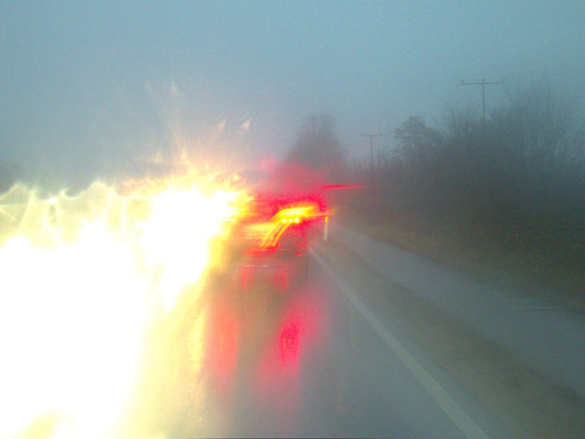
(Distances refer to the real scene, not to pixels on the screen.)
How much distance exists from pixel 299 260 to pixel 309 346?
146 centimetres

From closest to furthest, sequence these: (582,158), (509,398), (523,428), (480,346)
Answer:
(523,428) → (509,398) → (480,346) → (582,158)

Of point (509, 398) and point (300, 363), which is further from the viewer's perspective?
point (300, 363)

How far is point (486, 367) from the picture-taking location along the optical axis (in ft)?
40.7

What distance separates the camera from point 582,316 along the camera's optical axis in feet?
61.4

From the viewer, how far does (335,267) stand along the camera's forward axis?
69.4ft

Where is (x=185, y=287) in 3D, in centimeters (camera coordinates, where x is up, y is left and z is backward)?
(-112, 180, -2093)

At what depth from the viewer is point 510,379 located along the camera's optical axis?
11.1 m

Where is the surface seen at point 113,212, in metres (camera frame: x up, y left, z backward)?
(0.14, 3.60, -25.22)

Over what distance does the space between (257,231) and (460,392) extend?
37.4 ft

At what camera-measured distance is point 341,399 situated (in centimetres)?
966

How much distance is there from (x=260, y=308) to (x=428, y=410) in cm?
1212

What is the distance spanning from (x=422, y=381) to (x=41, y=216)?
15777mm

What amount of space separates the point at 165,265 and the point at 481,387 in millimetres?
10892

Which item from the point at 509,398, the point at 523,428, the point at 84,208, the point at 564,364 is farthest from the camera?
the point at 84,208

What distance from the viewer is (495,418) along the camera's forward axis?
8.76 meters

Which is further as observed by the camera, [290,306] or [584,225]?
[584,225]

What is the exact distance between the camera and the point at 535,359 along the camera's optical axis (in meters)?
13.2

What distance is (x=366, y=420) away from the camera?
28.6ft

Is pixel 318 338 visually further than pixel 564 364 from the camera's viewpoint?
Yes

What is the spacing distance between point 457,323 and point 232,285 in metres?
5.71

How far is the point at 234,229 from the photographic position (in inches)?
832

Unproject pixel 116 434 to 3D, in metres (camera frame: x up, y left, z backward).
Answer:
(-1.37, 1.14, -8.08)
